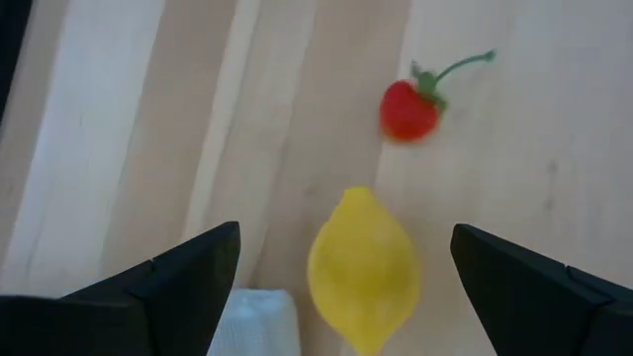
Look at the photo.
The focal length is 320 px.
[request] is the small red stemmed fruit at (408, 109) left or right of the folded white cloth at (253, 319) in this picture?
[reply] right
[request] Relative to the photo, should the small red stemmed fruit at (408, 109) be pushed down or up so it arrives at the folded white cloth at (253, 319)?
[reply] down
